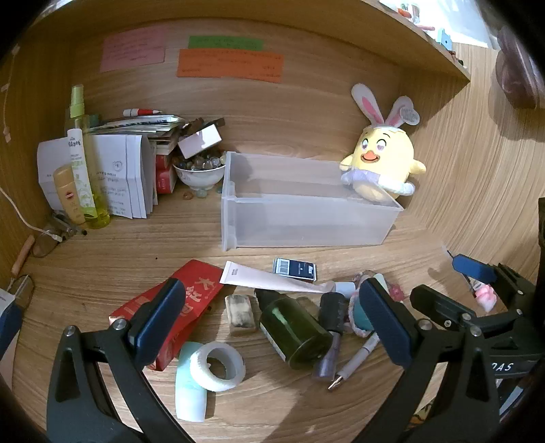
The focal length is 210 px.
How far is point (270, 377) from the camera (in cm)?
14.0
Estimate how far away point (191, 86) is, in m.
0.322
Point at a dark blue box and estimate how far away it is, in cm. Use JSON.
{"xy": [295, 270], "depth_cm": 24.0}
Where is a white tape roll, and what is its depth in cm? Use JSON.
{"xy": [218, 366], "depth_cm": 14.1}
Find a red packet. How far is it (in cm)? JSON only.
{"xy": [197, 294], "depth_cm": 17.8}
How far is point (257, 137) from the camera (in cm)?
41.9
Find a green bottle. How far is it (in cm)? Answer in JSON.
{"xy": [293, 327], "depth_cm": 13.9}
